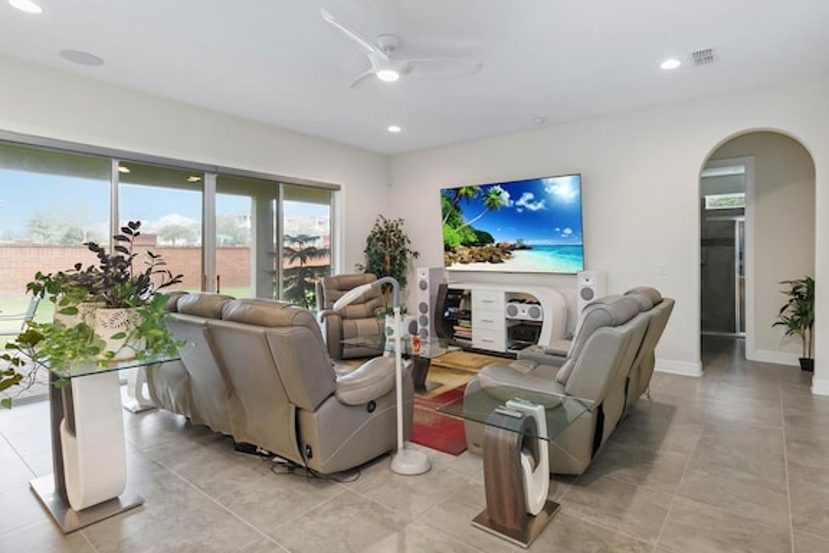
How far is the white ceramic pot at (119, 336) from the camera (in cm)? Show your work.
Opposite edges: (117, 308), (117, 359)
Physical size: about 23.3 cm
Size in pixels = 359 - 308 = 51 px
Focal length: about 440 px
Distance = focal length * physical size / size in pixels = 440 * 23.3 / 51 = 201.0 cm
